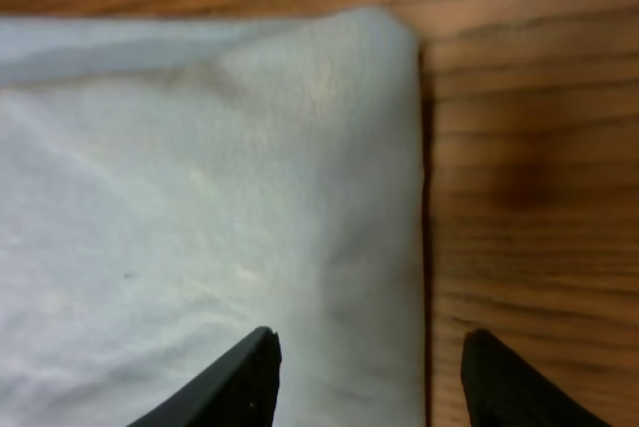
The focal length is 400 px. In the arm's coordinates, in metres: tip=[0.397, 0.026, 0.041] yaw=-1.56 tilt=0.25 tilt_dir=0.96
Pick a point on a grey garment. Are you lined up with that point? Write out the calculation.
Grey garment: at (198, 187)
Spot straight below the gripper: (399, 264)
Gap right in the image ≈ -0.076 m
Gap up in the image ≈ 0.024 m
Image right, in the arm's axes = (cos(yaw), sin(yaw)) = (cos(-1.56), sin(-1.56)) = (0.011, -1.000)
Image up, in the arm's axes = (-sin(yaw), cos(yaw)) = (1.000, 0.011)
Move = gap right × image right + gap up × image up = -0.076 × (0.011, -1.000) + 0.024 × (1.000, 0.011) = (0.023, 0.076) m
Goal = tip + move = (0.397, 0.026) + (0.023, 0.076) = (0.420, 0.102) m
Length of the move = √(0.023² + 0.076²) = 0.079 m
Lined up (within 0.02 m)? 0.079 ≥ 0.02, so no
